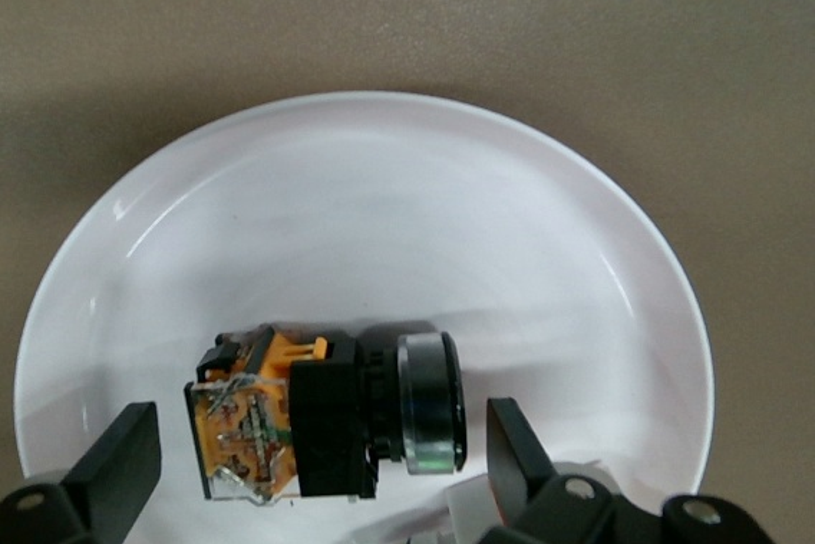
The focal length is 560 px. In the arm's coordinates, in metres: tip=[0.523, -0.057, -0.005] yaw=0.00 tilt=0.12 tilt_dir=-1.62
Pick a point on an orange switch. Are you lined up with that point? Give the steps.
Orange switch: at (306, 414)
Where the gripper would land: (322, 409)
Error right in the picture ≈ -0.002 m
Error up in the picture ≈ 0.016 m
Picture right, in the arm's axes = (cos(yaw), sin(yaw)) = (cos(0.00), sin(0.00)) = (1.000, 0.000)
Picture up, in the arm's axes = (-sin(yaw), cos(yaw)) = (0.000, 1.000)
Move = error right × picture right + error up × picture up = -0.002 × (1.000, 0.000) + 0.016 × (0.000, 1.000) = (-0.002, 0.016) m
Target = tip + move = (0.523, -0.057) + (-0.002, 0.016) = (0.521, -0.041) m
Length of the move = √((-0.002)² + 0.016²) = 0.016 m
Lined up (within 0.02 m)? 0.016 < 0.02, so yes
